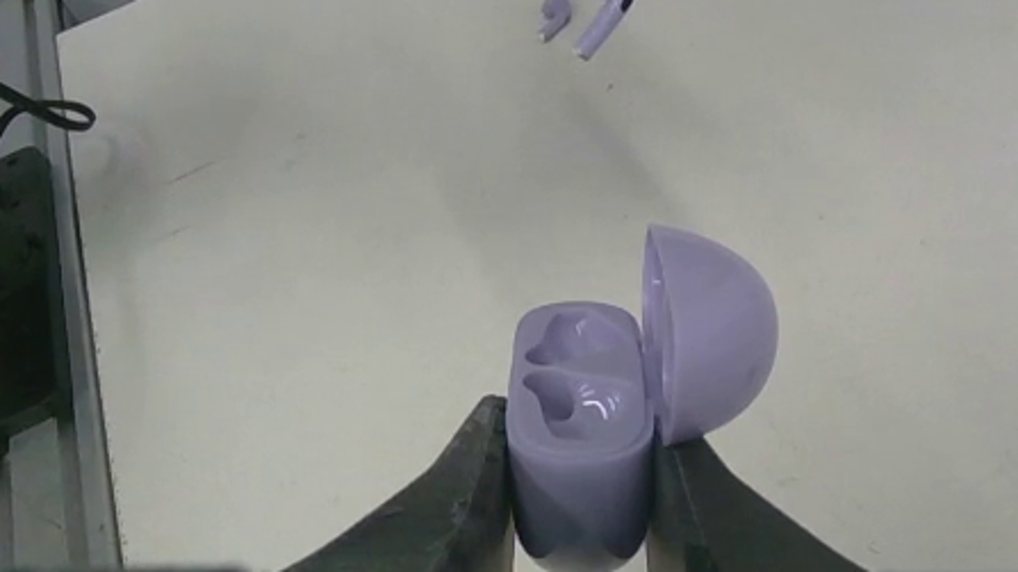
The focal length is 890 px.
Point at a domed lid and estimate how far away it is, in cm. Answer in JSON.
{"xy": [709, 324], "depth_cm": 11.3}
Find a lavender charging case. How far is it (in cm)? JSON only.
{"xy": [597, 386], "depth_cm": 12.5}
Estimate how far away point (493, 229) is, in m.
0.396
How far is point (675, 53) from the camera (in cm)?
44.7
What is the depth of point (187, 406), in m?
0.368
